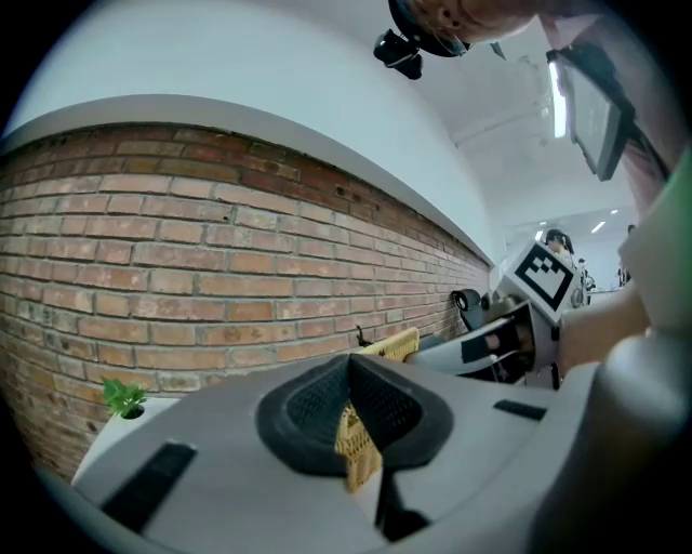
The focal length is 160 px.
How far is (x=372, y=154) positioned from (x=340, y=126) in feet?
0.439

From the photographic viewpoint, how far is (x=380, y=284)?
62.3cm

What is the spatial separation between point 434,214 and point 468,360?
2.859 ft

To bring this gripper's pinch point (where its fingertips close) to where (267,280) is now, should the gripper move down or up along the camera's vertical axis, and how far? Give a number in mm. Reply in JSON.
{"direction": "up", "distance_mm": 42}

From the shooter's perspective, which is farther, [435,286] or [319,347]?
[435,286]

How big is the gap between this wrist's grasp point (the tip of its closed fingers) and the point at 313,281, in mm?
367

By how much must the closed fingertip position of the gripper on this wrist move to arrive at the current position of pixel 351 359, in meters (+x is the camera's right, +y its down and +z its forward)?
(-0.005, 0.001, -0.010)

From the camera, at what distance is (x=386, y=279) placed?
2.126 ft

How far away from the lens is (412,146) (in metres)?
0.637

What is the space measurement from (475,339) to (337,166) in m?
0.575

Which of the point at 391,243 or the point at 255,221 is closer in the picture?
the point at 255,221

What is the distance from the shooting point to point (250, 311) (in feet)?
1.165

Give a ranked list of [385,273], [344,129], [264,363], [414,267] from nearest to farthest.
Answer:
[264,363] < [344,129] < [385,273] < [414,267]

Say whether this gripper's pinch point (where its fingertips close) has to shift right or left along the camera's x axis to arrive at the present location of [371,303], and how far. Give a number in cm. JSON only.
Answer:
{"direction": "right", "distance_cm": 8.2}

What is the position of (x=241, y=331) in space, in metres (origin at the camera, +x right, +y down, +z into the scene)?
(-0.249, 0.131, 0.338)

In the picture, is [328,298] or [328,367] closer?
[328,367]

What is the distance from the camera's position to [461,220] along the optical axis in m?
0.965

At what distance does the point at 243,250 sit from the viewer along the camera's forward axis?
1.173 feet

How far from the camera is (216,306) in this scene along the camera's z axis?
0.311m

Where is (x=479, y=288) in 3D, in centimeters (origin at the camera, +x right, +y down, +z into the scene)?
(168.3, 15.3, 174.0)

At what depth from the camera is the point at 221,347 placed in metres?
0.305

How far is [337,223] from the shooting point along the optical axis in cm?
52.7

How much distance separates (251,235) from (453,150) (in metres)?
1.987

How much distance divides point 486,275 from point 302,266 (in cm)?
284.6

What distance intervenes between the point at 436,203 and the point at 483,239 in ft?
4.641

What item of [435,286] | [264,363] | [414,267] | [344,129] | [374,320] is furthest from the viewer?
[435,286]

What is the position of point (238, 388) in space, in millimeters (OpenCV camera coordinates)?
(-47, 49, 55)
